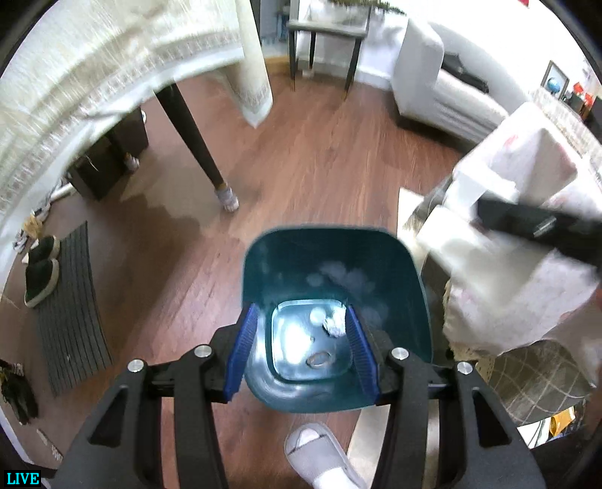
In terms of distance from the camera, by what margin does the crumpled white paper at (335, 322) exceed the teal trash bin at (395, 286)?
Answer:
Looks like 7 inches.
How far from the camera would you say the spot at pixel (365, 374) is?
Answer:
It's roughly 3 inches from the lens.
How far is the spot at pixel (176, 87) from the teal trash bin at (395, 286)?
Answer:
~20 inches
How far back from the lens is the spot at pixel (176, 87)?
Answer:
About 12 inches.
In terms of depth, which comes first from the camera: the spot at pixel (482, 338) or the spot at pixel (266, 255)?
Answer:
It's the spot at pixel (482, 338).
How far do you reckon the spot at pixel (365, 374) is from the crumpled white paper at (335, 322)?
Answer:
That's roughly 18 inches.
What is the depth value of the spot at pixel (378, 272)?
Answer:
Estimated at 15 inches.
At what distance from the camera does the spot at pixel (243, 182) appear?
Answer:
The depth is 28 inches.
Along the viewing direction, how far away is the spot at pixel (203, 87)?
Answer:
Its depth is about 45 inches.
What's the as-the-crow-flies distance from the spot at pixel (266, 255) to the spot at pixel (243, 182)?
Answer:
Roughly 19 inches.
